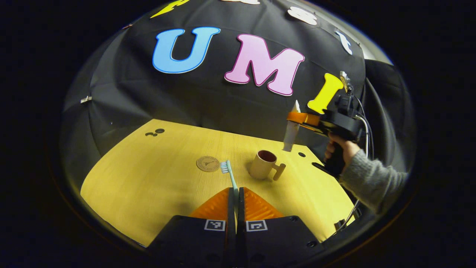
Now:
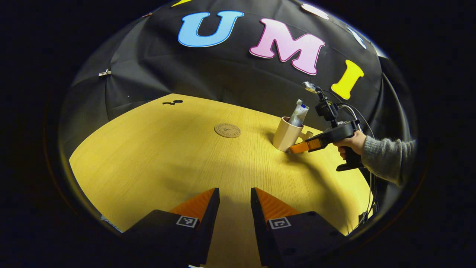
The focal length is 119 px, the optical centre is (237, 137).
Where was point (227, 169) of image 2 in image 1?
hidden
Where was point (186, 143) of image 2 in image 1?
[174, 182]
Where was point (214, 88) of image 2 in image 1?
[192, 115]
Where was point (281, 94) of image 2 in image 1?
[257, 118]
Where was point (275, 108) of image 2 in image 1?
[251, 131]
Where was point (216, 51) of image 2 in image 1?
[191, 77]
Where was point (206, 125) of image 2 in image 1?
[189, 160]
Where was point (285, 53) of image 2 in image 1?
[261, 76]
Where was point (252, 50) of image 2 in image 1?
[227, 75]
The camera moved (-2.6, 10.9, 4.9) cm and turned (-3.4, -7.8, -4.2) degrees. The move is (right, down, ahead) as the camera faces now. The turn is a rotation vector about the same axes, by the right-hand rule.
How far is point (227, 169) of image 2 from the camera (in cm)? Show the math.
In image 1: hidden, so can't triangulate
Depth ≈ 26.3 cm
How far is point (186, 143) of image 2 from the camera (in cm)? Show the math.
In image 1: (174, 182)
Lens distortion: too large to triangulate
Depth ≈ 30.2 cm
